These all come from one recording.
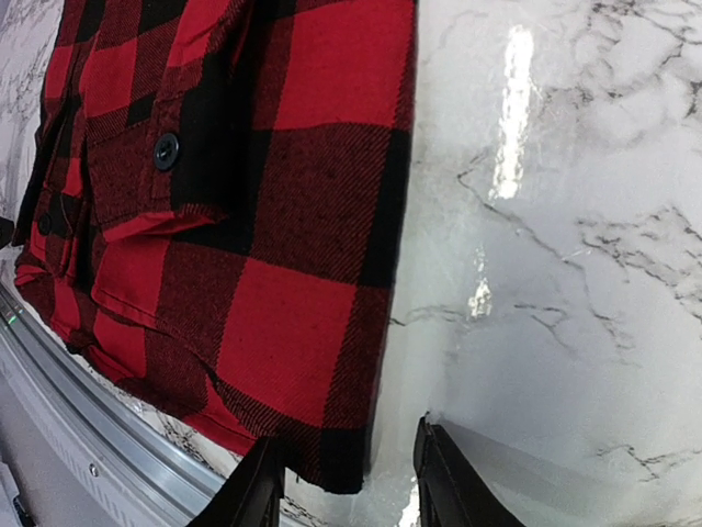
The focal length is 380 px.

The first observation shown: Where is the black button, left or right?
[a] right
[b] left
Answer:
b
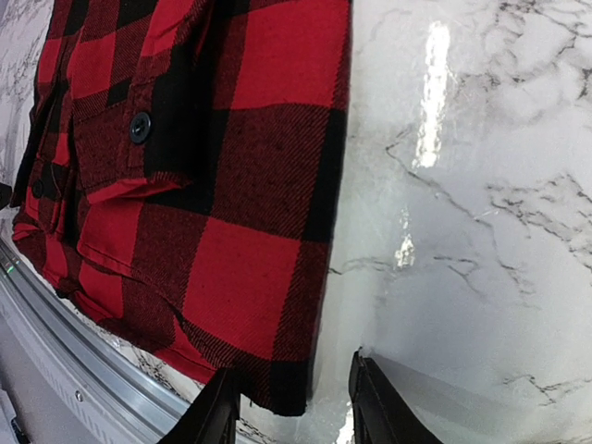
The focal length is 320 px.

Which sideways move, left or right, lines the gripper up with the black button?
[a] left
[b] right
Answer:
a
